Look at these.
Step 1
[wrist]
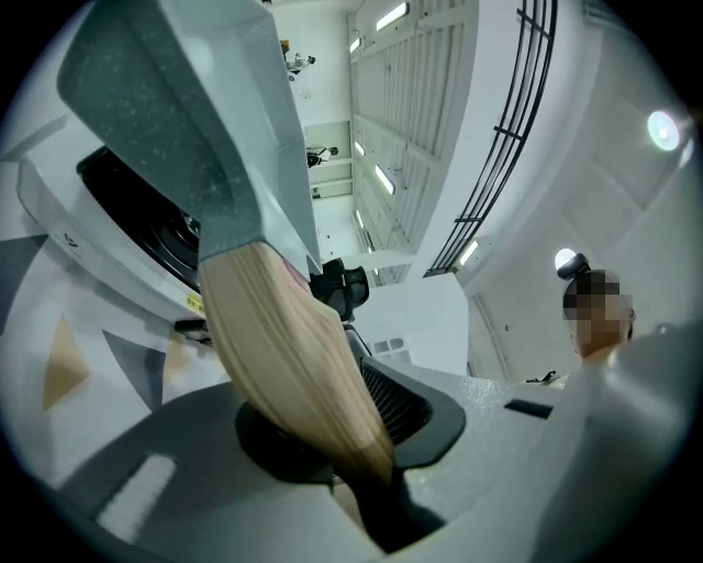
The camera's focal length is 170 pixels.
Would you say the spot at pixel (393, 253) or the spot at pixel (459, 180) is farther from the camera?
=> the spot at pixel (393, 253)
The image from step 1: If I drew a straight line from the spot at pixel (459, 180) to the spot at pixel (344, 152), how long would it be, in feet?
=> 18.7 feet
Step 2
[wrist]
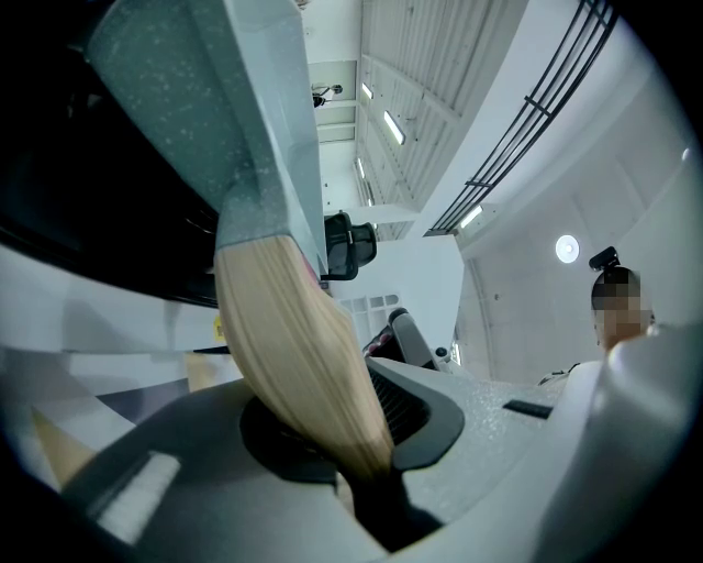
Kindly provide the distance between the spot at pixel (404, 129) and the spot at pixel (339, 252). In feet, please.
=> 11.4 feet
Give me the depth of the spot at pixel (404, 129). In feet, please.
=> 8.7 feet
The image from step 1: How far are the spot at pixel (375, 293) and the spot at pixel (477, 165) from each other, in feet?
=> 9.3 feet
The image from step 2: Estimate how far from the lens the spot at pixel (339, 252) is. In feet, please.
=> 3.8 feet
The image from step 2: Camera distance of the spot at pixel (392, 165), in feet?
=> 11.5 feet
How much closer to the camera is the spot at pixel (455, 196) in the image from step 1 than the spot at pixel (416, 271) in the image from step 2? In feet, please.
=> 5.4 feet
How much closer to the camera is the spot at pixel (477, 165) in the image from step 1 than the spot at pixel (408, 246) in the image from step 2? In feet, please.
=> 6.8 feet
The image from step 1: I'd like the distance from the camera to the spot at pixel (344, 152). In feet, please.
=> 18.3 feet
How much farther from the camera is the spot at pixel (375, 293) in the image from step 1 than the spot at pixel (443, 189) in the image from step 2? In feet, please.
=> 4.9 feet
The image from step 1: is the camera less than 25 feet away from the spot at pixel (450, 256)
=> yes
